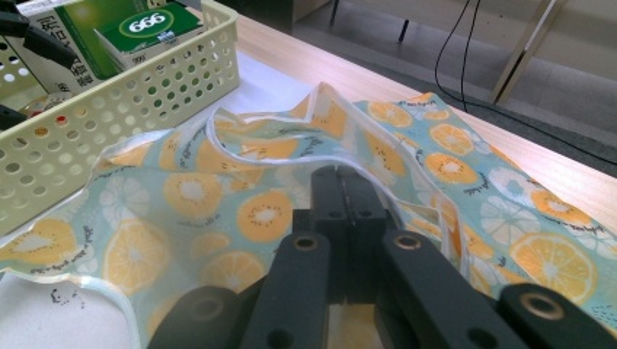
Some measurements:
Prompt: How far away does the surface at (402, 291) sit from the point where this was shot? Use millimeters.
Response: 61mm

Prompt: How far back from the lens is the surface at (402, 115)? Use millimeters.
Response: 350mm

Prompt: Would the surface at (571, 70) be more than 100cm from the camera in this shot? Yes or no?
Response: yes

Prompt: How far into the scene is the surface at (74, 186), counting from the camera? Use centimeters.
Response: 28.2cm

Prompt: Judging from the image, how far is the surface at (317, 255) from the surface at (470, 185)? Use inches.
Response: 10.0in

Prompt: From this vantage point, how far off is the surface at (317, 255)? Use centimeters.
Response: 6.7cm

